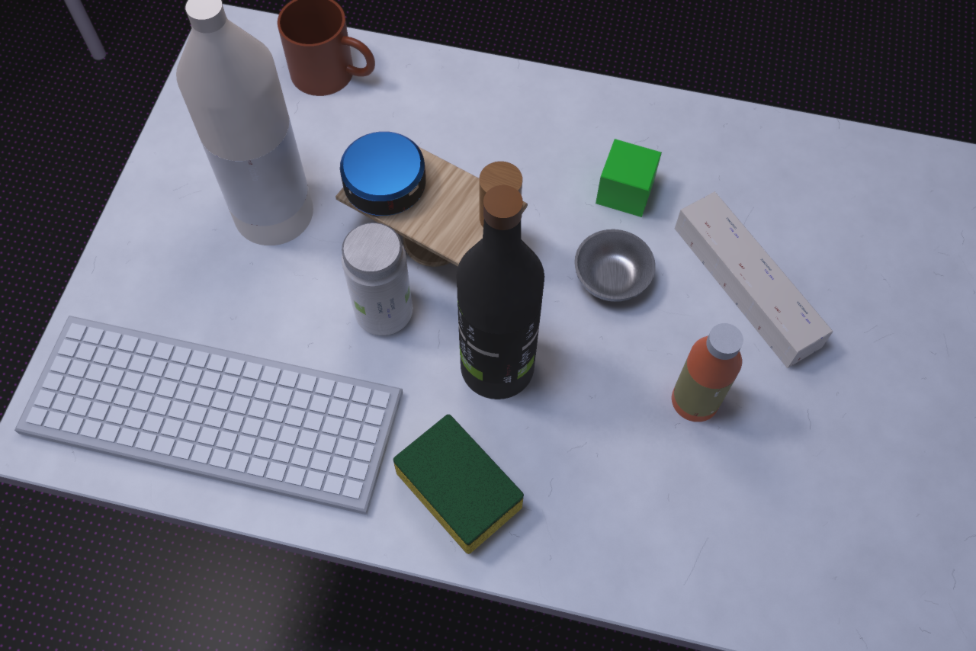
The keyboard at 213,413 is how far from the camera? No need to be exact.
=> 982 millimetres
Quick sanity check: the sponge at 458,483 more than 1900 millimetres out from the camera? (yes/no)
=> no
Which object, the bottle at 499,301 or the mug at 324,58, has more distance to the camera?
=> the mug
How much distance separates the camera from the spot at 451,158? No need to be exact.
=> 1142 millimetres
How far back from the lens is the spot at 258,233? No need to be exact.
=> 1067 millimetres
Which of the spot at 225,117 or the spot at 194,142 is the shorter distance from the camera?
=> the spot at 225,117
